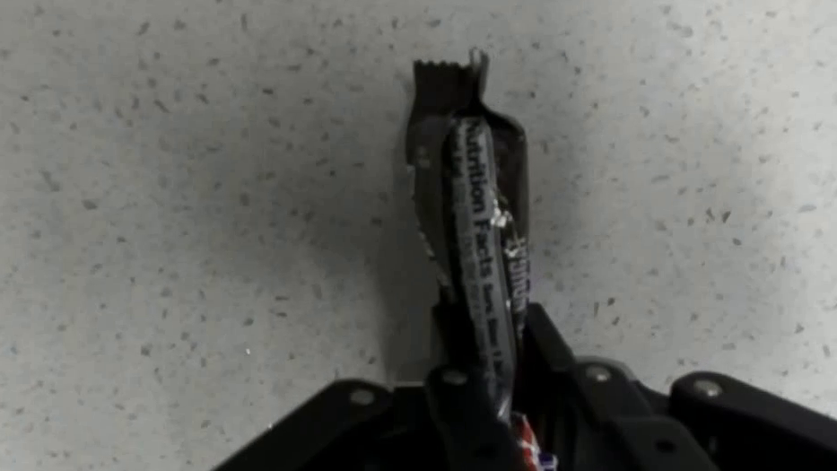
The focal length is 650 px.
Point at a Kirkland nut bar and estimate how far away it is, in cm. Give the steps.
Location: (466, 144)
Edge pixels: (423, 237), (526, 235)
Size in pixels = sqrt((526 - 423)**2 + (237 - 235)**2) = 103 px
Actual size ~ 2.3 cm
Distance from the camera = focal length * actual size / size in pixels = 650 * 2.3 / 103 = 14.5 cm
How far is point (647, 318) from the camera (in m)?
0.174
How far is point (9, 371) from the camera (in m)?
0.203
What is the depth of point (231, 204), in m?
0.180
